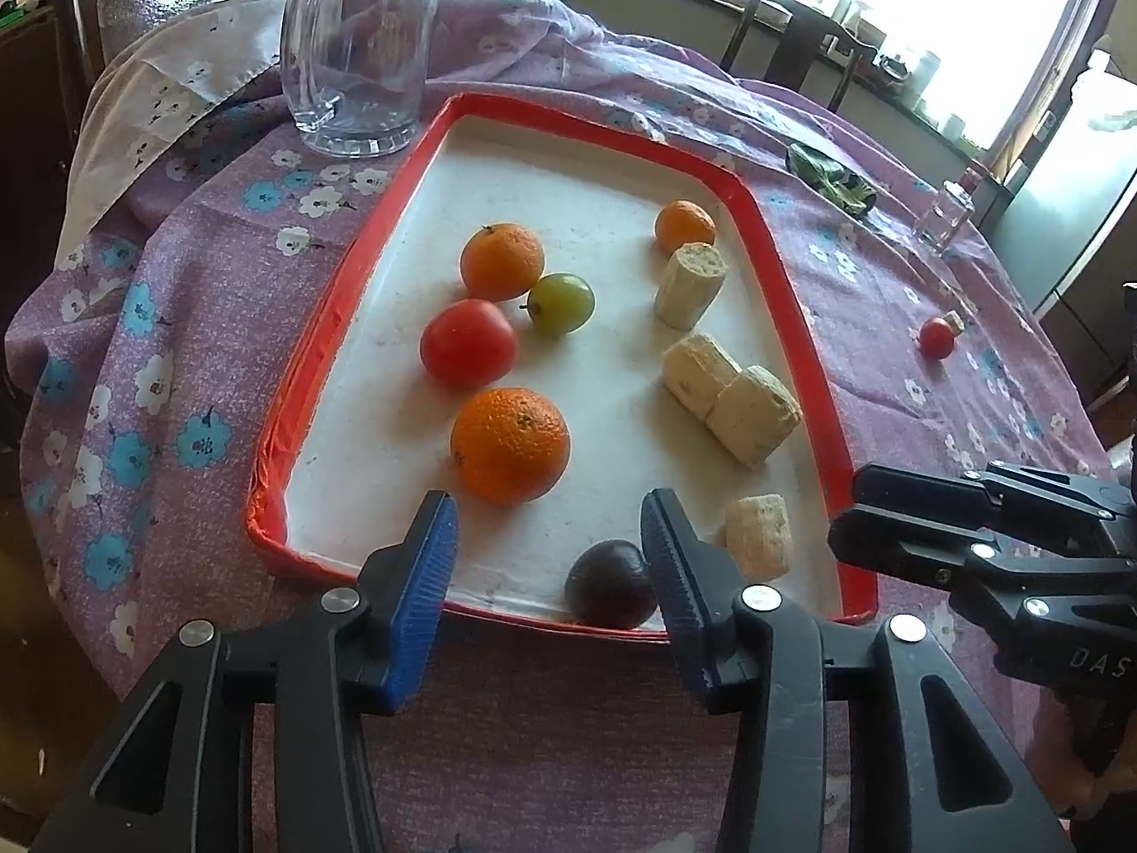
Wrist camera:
Cutting a taut straight cable from the camera to each object, which object, the small bottle at (947, 213) or the dark plum, gets the longer cable?
The small bottle.
Suppose the image is a map with north at the top. Is the small red tomato at (936, 336) north of the dark plum?
Yes.
If the photo were rotated 90 degrees clockwise, which would be further left: the dark plum or the small bottle at (947, 213)?
The dark plum.
If the small bottle at (947, 213) and the dark plum were lined up directly in front of the lens without changing how far each is from it, which would stay fully visible, the dark plum or the small bottle at (947, 213)?
The dark plum.
If the small bottle at (947, 213) is going to bump into the green grape at (561, 302) by moving sideways, it has to move which way in the picture, right or left?
Left.
